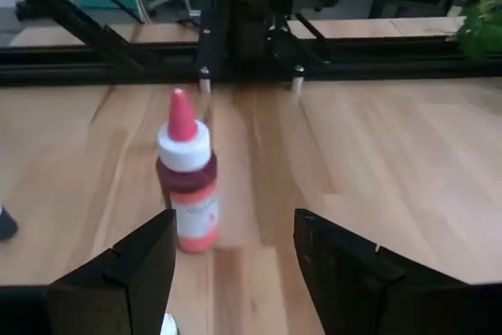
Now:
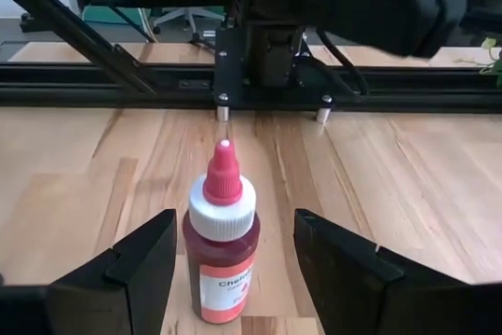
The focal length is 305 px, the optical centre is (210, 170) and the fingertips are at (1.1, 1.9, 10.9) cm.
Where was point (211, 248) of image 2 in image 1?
[177, 178]
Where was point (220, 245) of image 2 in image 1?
[183, 175]
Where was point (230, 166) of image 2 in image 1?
[187, 112]
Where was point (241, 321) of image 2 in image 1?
[213, 253]
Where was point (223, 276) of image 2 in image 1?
[189, 203]
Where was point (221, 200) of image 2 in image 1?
[182, 139]
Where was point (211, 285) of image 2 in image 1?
[182, 213]
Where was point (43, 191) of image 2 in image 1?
[46, 158]
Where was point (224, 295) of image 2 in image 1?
[194, 222]
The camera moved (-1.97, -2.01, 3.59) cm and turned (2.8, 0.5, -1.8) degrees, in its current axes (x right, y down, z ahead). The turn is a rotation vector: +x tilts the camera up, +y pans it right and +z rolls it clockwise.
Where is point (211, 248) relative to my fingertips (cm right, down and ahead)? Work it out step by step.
Same point in image 1: (177, 178)
Lens distortion: small
Corrected for the turn = (177, 178) rotated by (-2.8, -0.5, 1.8) degrees = (174, 192)
Disparity in y = 192 - 248 = -56 px
Pixels from centre = 192 - 170 = 22 px
Depth = (focal length * move down - pixels from centre * move ahead) / disparity = (305 * (-2.01) - 22 * 3.59) / (-56) = (-613.05 - 78.98) / (-56) = -692.03 / (-56) = 12.4 cm
Right of the camera = (x - centre x) * depth / focal length = (211 - 210) * 12.4 / 305 = 0.0 cm
Down from the camera = (y - centre y) * depth / focal length = (248 - 170) * 12.4 / 305 = 3.2 cm
Offset = (right, down, depth) - fingertips = (0.0, 3.2, 12.4) - (1.1, 1.9, 10.9) = (-1.1, 1.3, 1.5) cm
Between the fingers? maybe
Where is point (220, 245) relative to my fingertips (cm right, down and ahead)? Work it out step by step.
Same point in image 1: (183, 175)
Lens distortion: small
Corrected for the turn = (183, 175) rotated by (-2.8, -0.5, 1.8) degrees = (180, 189)
Disparity in y = 189 - 245 = -56 px
Pixels from centre = 189 - 170 = 19 px
Depth = (focal length * move down - pixels from centre * move ahead) / disparity = (305 * (-2.01) - 19 * 3.59) / (-56) = (-613.05 - 68.21) / (-56) = -681.26 / (-56) = 12.2 cm
Right of the camera = (x - centre x) * depth / focal length = (220 - 210) * 12.2 / 305 = 0.4 cm
Down from the camera = (y - centre y) * depth / focal length = (245 - 170) * 12.2 / 305 = 3.0 cm
Offset = (right, down, depth) - fingertips = (0.4, 3.0, 12.2) - (1.1, 1.9, 10.9) = (-0.7, 1.1, 1.3) cm
Between the fingers? maybe
